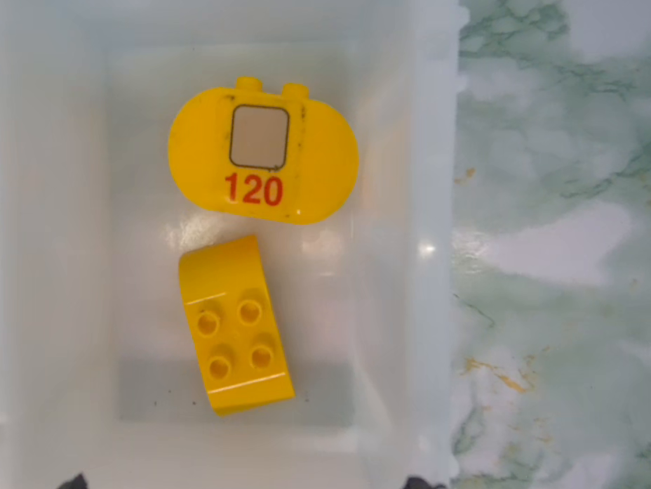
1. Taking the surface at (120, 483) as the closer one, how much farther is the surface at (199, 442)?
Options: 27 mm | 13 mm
27 mm
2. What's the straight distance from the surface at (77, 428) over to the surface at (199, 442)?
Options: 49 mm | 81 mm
49 mm
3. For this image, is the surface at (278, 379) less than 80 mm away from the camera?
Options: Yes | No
No
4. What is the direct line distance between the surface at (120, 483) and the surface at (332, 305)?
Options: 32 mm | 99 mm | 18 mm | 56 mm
99 mm
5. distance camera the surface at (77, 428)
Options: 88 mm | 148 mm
148 mm
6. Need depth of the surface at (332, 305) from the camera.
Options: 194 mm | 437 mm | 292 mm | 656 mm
194 mm
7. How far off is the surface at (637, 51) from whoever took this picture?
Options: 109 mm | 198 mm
198 mm
